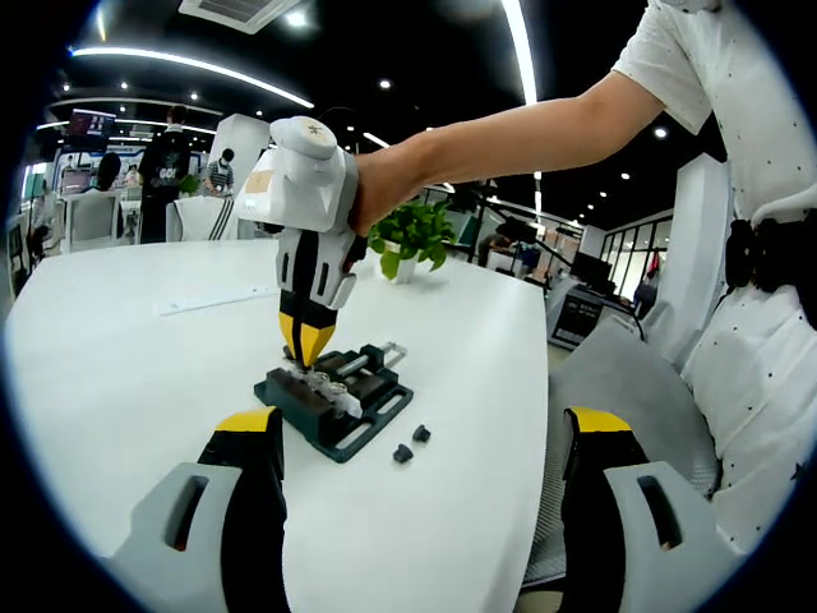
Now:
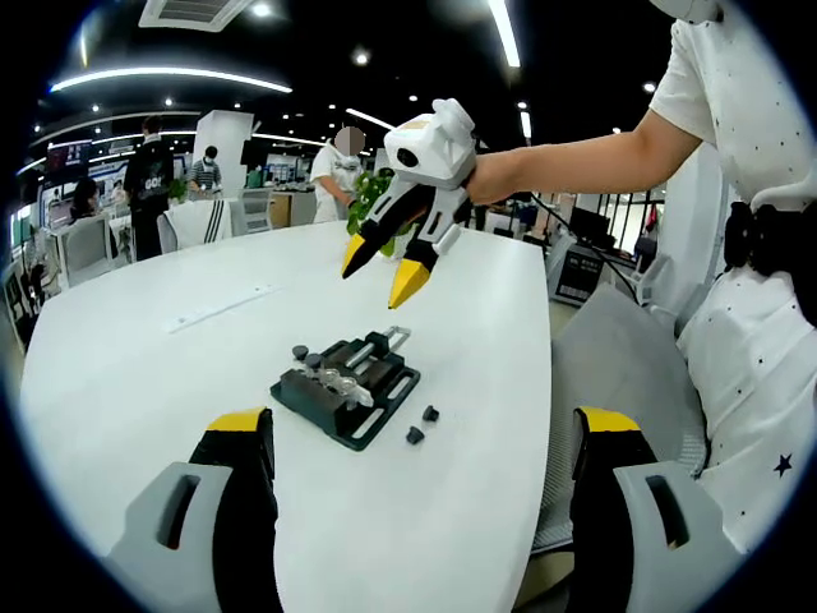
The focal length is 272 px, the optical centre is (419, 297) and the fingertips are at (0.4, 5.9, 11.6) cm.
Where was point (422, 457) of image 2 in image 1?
[410, 474]
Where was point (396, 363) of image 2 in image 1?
[389, 379]
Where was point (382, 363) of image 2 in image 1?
[375, 377]
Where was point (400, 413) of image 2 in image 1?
[388, 429]
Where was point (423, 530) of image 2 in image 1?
[405, 552]
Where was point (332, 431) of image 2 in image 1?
[314, 438]
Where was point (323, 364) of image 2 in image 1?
[313, 367]
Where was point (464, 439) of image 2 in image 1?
[455, 460]
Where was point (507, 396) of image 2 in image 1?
[502, 422]
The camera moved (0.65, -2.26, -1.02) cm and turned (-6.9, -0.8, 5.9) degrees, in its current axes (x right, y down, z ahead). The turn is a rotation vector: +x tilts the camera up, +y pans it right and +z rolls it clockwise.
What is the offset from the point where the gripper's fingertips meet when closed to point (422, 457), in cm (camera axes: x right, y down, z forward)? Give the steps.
Same point in image 1: (410, 474)
Lens distortion: too large to triangulate
Depth ≈ 23.7 cm
Right of the camera ≈ 0.3 cm
Down from the camera ≈ 15.9 cm
From the fingertips = (right, down, depth) − fingertips = (0.3, 15.9, 23.7) − (0.4, 5.9, 11.6) = (-0.1, 10.0, 12.1) cm
Between the fingers? no
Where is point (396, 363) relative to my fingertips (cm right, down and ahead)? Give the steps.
Same point in image 1: (389, 379)
Lens distortion: small
Without the rotation = (389, 379) rotated by (6.9, 0.8, -5.9) degrees = (400, 347)
Shift in y = 347 − 363 = -16 px
Pixels from centre = 347 − 297 = 50 px
Depth = (focal length × move down − pixels from centre × move ahead) ÷ shift = (272 × (-2.26) − 50 × (-1.02)) ÷ (-16) = (-614.72 − (-51)) ÷ (-16) = -563.72 ÷ (-16) = 35.2 cm
Right of the camera ≈ -3.1 cm
Down from the camera ≈ 8.7 cm
From the fingertips = (right, down, depth) − fingertips = (-3.1, 8.7, 35.2) − (0.4, 5.9, 11.6) = (-3.5, 2.8, 23.6) cm
Between the fingers? no
